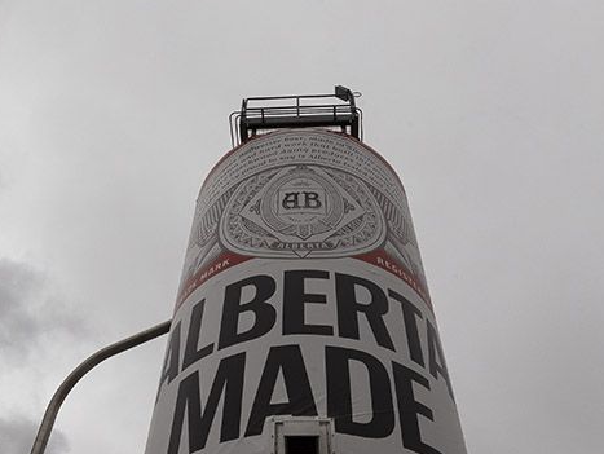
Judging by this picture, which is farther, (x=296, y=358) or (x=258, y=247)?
(x=258, y=247)

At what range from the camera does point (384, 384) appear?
1139cm

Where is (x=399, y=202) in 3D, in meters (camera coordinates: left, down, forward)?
(-2.17, -0.52, 16.50)

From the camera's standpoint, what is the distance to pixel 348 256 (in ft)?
44.3

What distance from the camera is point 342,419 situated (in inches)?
419

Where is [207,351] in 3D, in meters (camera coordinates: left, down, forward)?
(1.59, 2.11, 12.23)

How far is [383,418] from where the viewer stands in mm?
10844

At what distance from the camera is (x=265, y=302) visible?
12.5m

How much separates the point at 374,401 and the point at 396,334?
1.68 metres

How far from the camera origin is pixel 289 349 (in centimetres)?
1157

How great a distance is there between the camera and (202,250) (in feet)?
48.8

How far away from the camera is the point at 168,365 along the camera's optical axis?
1305 centimetres

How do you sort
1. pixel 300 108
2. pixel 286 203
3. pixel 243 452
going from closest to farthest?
pixel 243 452, pixel 286 203, pixel 300 108

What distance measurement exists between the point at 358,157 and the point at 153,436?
7987 millimetres

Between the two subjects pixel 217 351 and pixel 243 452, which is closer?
pixel 243 452

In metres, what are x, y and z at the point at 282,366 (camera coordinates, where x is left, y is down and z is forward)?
(0.30, 2.20, 11.34)

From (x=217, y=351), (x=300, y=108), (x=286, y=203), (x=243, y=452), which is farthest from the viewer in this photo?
(x=300, y=108)

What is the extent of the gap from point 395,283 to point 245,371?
3574 millimetres

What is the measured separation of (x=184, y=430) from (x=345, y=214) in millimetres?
5481

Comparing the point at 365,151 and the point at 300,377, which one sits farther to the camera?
the point at 365,151

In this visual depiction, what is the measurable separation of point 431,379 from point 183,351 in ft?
14.2

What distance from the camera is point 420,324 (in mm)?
13253

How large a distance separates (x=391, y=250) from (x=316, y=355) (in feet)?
11.8
